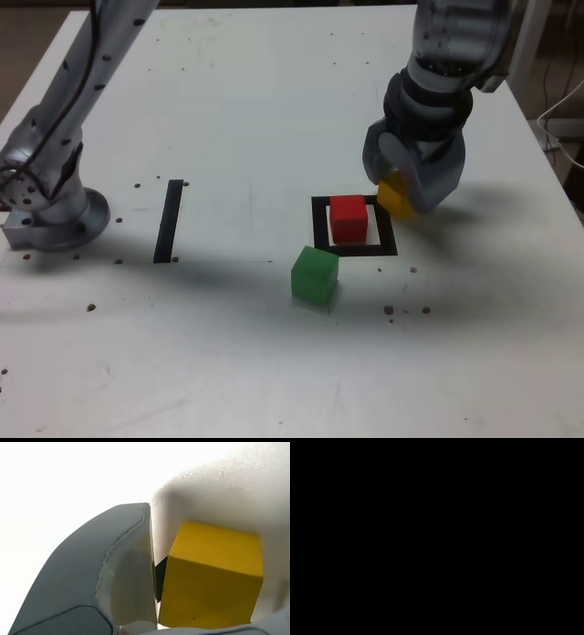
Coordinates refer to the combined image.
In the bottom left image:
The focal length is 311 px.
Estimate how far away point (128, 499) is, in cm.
17.1
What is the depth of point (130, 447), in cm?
15.8
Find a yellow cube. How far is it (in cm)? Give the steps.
Location: (212, 583)
Edge pixels: (165, 571), (261, 589)
Span in pixels = sqrt((261 - 165)^2 + (589 - 571)^2) = 98 px
True span ≈ 4.0 cm
Depth = focal length * true span / span in pixels = 311 * 4.0 / 98 = 12.7 cm
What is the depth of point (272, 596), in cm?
17.1
